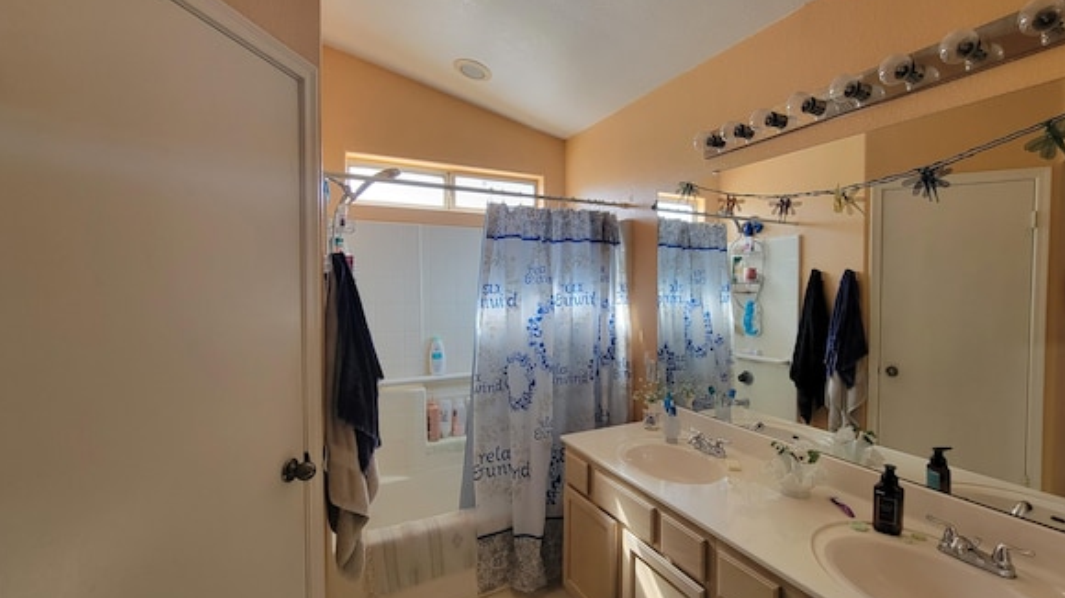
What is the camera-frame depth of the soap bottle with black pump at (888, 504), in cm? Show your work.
Opposite edges: (888, 464), (888, 535)
Physical size parallel to the image plane ~ 19.2 cm
Size in pixels = 535 - 464 = 71 px
Focal length ~ 440 px
Depth = focal length * physical size / size in pixels = 440 * 19.2 / 71 = 119.0 cm
